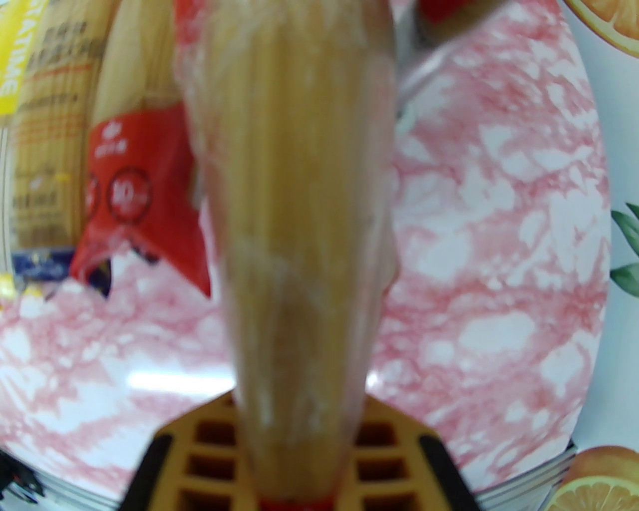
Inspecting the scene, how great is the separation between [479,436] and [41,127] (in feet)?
1.410

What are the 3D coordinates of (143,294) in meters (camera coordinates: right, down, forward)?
(-0.123, 0.041, 0.239)

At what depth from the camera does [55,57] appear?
128 millimetres

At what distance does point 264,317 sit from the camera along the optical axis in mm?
49

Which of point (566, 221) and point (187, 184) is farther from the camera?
point (566, 221)

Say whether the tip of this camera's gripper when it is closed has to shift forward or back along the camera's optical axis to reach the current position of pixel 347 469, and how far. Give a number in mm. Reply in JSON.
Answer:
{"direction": "back", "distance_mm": 39}

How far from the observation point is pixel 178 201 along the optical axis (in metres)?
0.133

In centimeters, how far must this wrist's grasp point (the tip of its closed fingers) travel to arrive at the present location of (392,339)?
16.8

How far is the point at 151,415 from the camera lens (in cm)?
24.7

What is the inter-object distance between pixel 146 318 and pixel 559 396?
432 millimetres

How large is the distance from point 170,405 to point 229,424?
22.8 cm

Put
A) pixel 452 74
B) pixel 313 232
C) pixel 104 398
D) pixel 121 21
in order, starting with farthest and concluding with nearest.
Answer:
pixel 104 398 > pixel 452 74 > pixel 121 21 > pixel 313 232

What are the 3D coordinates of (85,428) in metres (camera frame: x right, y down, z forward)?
(-0.228, 0.199, 0.250)

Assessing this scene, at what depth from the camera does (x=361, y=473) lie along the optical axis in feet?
0.184

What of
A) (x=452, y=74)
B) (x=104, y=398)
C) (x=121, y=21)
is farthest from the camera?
(x=104, y=398)

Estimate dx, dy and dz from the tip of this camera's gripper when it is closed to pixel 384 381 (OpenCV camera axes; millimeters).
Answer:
(65, 62, 153)

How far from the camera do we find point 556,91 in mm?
225

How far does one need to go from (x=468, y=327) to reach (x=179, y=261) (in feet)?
0.740

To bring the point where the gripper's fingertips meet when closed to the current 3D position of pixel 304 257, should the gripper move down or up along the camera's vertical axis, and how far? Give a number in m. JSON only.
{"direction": "up", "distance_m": 0.047}

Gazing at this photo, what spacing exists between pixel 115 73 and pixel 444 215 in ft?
0.769

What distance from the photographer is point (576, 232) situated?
23.5 cm

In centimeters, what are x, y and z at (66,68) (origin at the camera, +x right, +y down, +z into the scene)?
(-13.3, -9.9, 13.0)

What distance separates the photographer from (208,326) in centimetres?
24.1

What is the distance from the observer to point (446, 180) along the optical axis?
0.233 meters

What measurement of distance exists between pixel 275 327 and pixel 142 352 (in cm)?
24.5

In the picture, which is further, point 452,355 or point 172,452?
point 452,355
